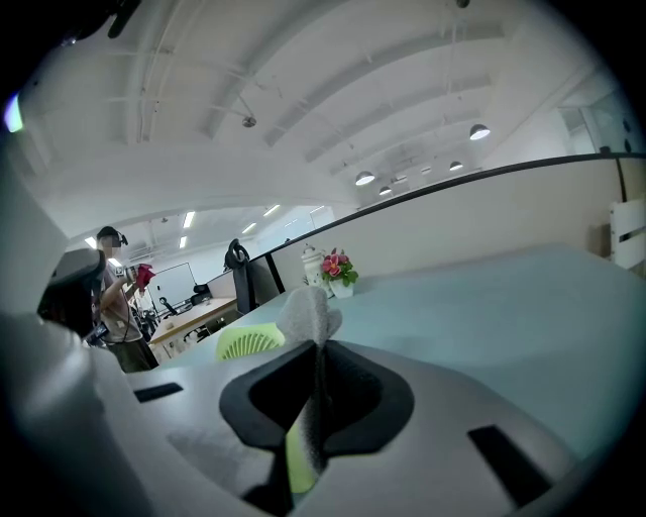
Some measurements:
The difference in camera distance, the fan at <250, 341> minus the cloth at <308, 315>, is 2.7cm.
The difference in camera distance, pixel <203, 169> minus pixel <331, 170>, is -282.0cm.
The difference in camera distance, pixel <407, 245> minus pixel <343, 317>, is 12.3cm.
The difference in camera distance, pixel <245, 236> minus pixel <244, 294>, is 437.9cm.
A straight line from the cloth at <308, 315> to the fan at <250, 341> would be 8.3cm long.
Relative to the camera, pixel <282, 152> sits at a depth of 324.5cm.
